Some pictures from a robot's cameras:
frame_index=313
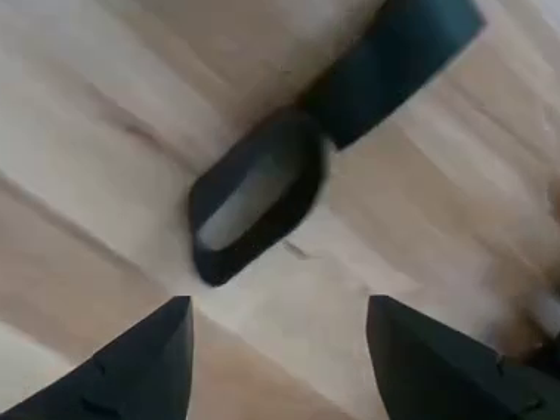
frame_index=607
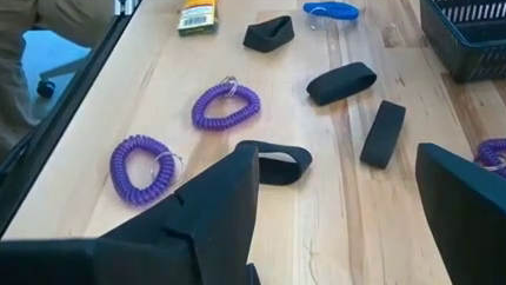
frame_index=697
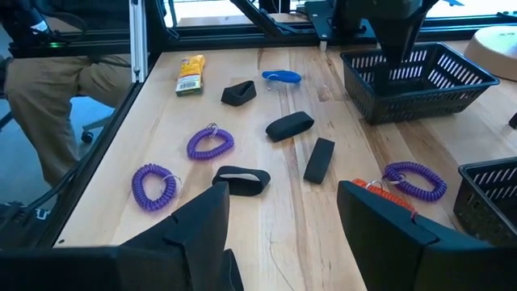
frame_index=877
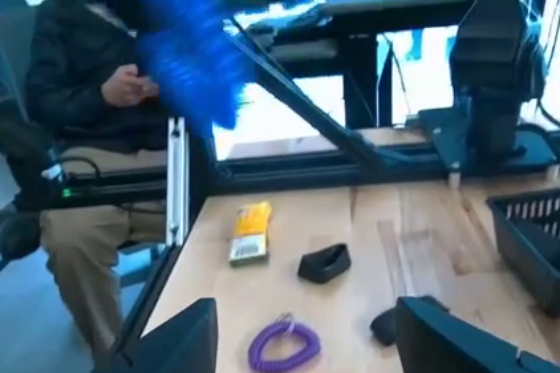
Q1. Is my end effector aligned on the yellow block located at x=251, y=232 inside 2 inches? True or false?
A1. false

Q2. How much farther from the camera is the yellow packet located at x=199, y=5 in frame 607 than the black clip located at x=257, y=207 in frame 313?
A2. 10.6 inches

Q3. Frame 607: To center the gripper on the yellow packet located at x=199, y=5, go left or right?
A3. left

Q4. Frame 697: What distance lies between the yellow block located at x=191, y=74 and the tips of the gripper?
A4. 13.7 inches

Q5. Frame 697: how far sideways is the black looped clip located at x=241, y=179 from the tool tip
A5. left 1.3 inches

